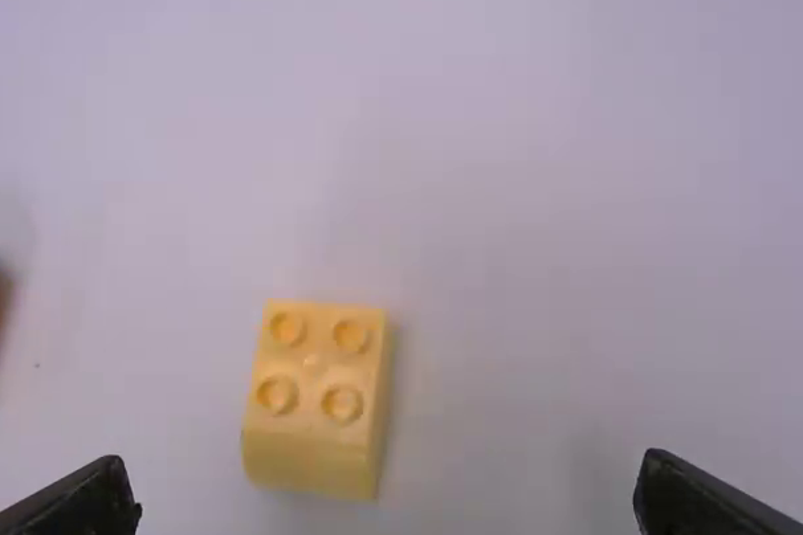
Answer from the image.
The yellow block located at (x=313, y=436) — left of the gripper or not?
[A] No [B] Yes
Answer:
[B]
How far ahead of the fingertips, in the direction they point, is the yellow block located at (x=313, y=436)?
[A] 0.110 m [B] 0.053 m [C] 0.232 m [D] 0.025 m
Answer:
[D]
